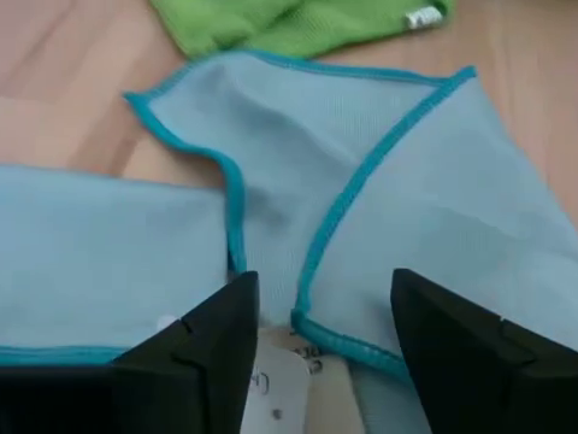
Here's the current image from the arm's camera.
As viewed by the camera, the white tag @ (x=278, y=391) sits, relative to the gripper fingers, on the left.
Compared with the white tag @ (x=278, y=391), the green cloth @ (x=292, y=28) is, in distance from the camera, farther.
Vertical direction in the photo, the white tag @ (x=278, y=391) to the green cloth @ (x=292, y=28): up.
